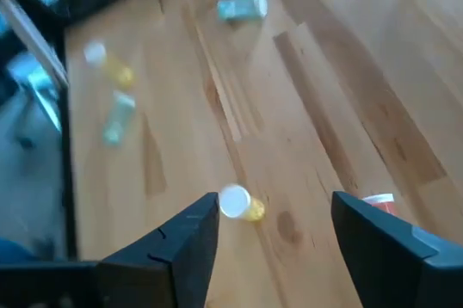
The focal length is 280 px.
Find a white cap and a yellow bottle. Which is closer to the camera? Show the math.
White cap: at (235, 199), depth ≈ 23.3 cm
Yellow bottle: at (99, 58), depth ≈ 34.7 cm
Compare the depths: 23.3 < 34.7
Closer to the camera: white cap
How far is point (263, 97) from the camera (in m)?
0.327
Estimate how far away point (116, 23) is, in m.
0.451
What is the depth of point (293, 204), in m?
0.279
